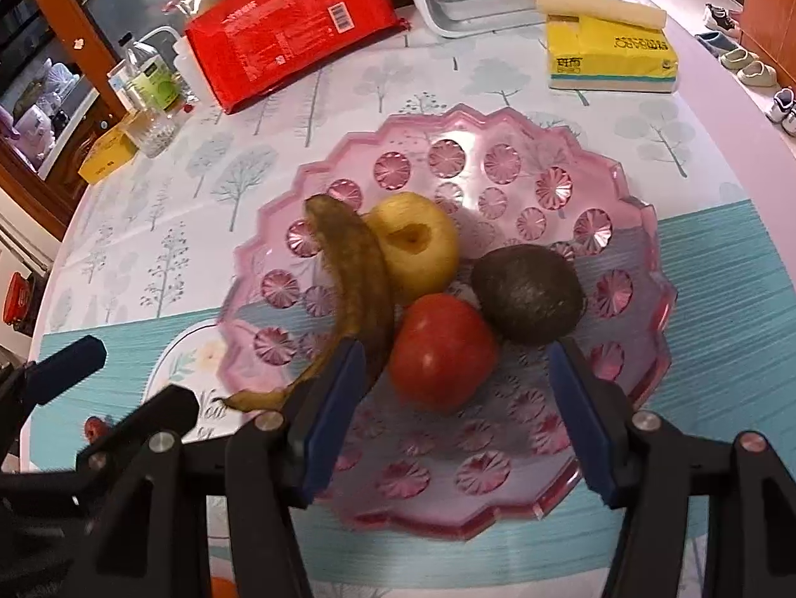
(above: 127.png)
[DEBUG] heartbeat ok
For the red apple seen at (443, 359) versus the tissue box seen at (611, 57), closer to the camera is the red apple.
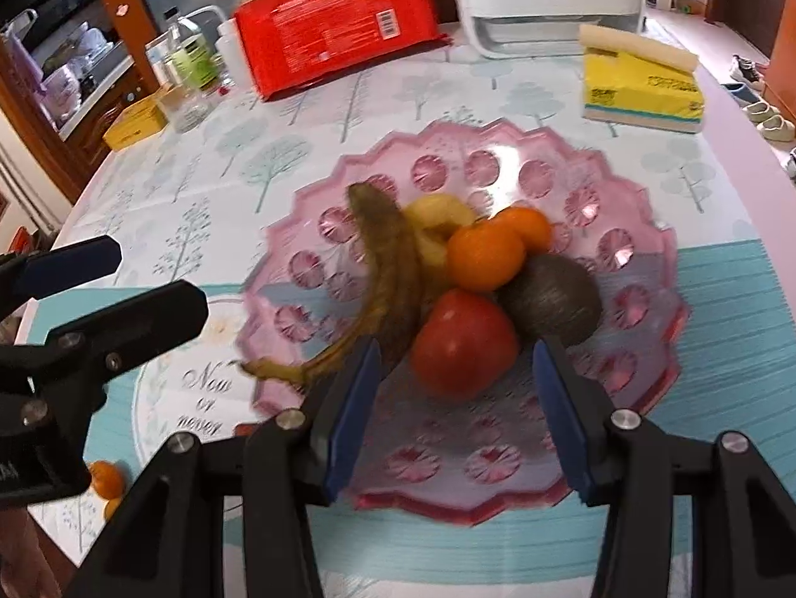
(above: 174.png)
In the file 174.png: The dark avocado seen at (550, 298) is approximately 5.4 cm in width.
